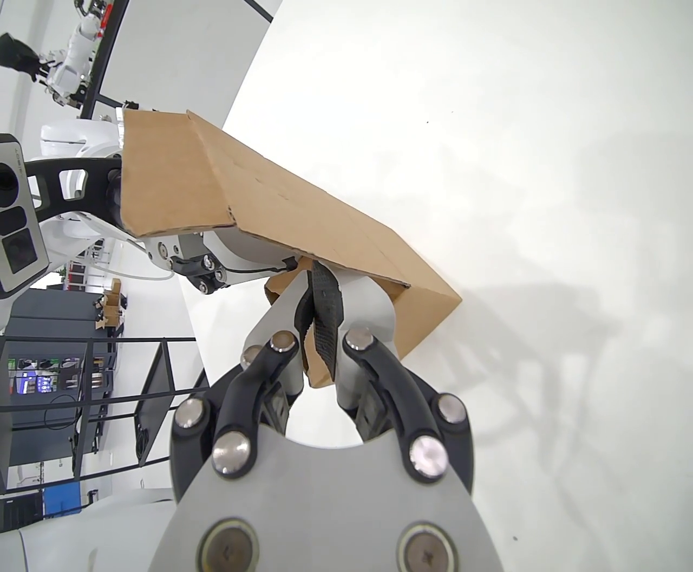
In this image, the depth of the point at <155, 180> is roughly 0.071 meters.
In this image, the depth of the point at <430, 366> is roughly 0.180 meters.
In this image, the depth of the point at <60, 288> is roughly 3.993 meters.
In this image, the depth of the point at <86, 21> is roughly 1.140 meters.
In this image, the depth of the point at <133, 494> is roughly 0.342 meters.
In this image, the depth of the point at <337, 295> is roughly 0.100 meters.
